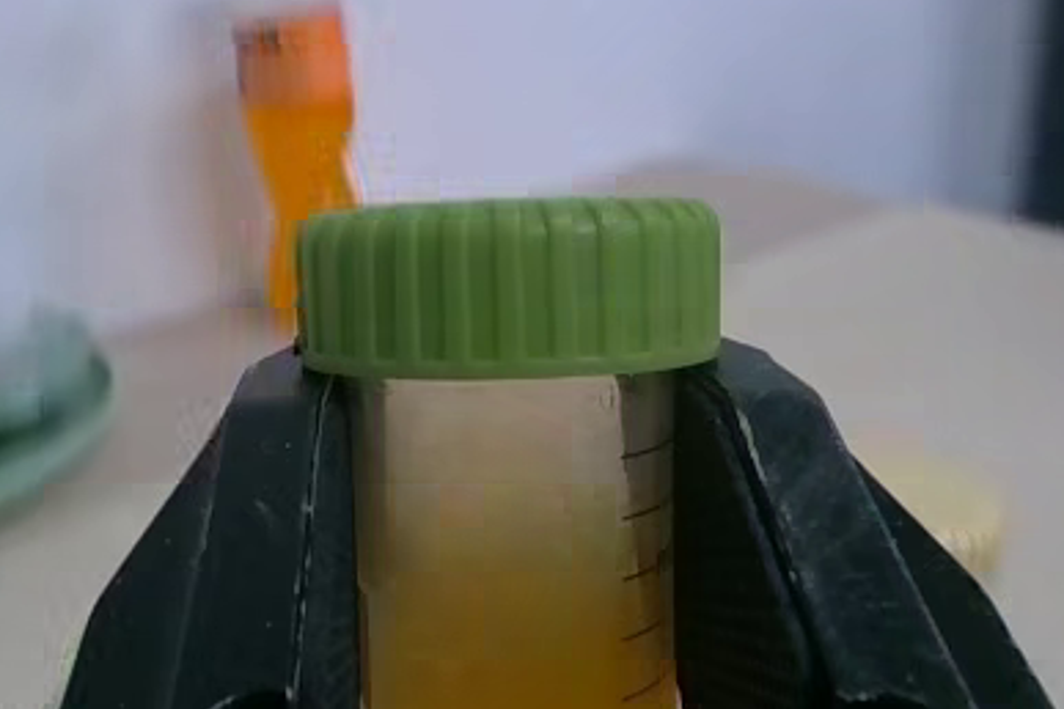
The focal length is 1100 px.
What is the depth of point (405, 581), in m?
0.09
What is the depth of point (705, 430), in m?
0.08
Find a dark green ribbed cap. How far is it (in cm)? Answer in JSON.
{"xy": [479, 289], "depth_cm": 7.6}
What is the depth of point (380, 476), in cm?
8.4
